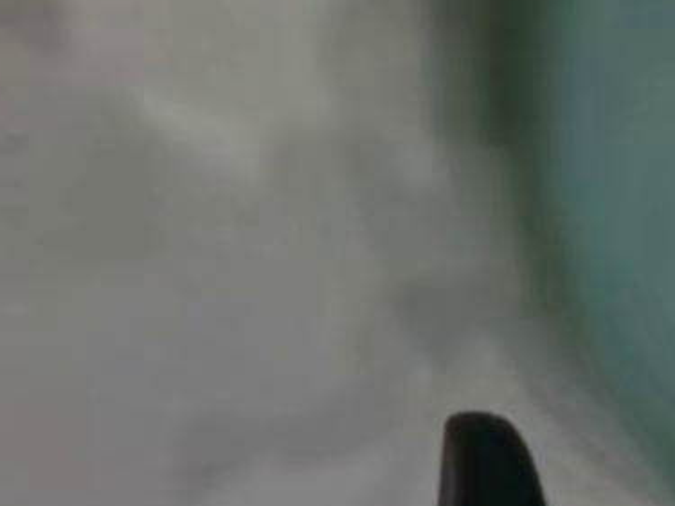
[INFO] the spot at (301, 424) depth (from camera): 18 cm
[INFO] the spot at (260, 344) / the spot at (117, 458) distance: 3 cm
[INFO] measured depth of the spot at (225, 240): 17 cm
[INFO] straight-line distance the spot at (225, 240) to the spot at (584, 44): 7 cm
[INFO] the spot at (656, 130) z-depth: 20 cm
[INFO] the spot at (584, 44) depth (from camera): 19 cm
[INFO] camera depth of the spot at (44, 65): 15 cm
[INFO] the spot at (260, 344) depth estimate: 18 cm
